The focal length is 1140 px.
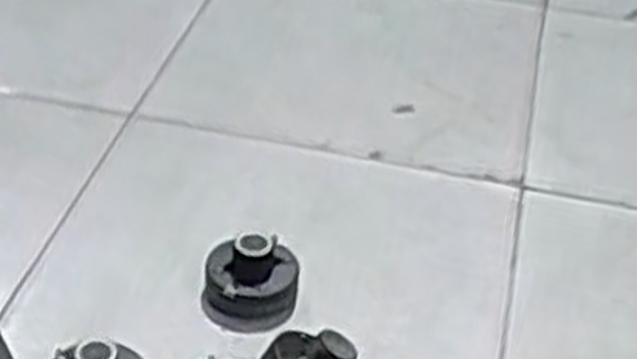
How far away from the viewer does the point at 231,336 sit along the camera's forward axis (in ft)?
2.974

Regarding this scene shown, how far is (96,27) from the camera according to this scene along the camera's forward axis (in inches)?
49.76

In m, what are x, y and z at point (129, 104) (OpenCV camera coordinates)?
(-0.192, -0.077, 1.156)

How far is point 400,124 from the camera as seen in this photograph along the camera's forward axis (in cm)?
113.0

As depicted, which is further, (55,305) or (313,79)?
(313,79)

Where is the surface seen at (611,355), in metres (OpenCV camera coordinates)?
(0.233, 0.141, 0.931)

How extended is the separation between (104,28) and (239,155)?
302 millimetres

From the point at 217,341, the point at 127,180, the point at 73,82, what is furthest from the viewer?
the point at 73,82

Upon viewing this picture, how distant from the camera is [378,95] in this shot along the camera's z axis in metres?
1.185

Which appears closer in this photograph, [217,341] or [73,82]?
[217,341]

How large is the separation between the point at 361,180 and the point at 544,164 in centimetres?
17.7

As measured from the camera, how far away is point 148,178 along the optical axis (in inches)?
41.00

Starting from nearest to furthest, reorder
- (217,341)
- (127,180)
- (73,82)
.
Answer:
(217,341)
(127,180)
(73,82)

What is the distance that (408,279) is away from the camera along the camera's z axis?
0.983 m

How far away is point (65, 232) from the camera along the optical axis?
1006 mm

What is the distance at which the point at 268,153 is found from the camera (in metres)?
1.070

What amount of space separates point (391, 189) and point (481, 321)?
173mm

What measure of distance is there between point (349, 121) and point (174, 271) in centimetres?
28.8

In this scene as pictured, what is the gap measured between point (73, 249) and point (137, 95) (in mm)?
229

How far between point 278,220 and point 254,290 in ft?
0.326

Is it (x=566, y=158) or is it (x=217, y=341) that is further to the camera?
(x=566, y=158)

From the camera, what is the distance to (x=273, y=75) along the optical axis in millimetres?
1246

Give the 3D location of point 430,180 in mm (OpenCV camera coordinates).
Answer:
(104, 1, 1087)
